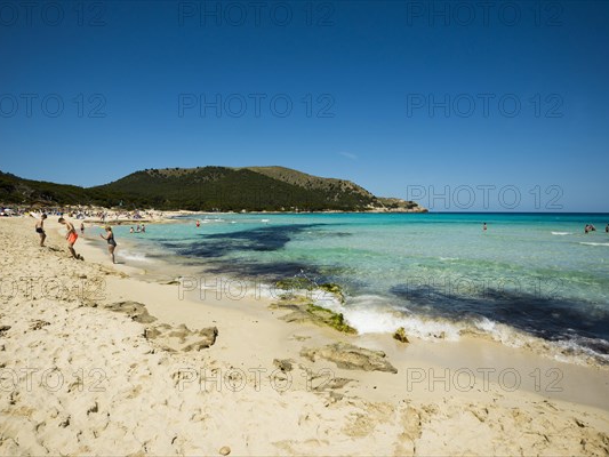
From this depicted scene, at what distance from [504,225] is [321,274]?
73886 mm

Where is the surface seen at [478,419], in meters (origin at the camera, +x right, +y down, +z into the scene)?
(2.61, 2.90, 4.68)

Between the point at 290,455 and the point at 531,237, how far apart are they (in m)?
46.5

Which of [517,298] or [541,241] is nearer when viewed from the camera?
[517,298]

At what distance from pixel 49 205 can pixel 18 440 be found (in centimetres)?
9409

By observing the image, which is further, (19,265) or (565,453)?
(19,265)

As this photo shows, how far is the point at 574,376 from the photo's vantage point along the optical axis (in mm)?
6610

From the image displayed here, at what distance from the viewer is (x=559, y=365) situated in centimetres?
706

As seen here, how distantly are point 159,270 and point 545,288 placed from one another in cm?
1832

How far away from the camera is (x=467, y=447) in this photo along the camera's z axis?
4054mm

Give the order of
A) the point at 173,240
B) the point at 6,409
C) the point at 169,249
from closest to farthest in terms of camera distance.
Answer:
the point at 6,409 < the point at 169,249 < the point at 173,240

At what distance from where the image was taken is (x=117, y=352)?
5.46 meters

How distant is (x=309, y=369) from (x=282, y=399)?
1.36m

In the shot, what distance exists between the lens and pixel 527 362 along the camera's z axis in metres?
7.14

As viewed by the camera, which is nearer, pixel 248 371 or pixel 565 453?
pixel 565 453

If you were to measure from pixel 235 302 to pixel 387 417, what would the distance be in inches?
273

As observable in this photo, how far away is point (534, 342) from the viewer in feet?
26.9

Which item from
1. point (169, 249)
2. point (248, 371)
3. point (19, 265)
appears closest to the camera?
point (248, 371)

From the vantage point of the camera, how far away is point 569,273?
16.8 meters

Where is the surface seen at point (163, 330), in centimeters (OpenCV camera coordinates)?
(-344, 251, 717)

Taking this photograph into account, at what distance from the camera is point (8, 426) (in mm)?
3345

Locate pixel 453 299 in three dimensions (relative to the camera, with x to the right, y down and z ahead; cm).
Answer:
(558, 272, 1167)

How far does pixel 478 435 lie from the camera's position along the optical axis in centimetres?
431
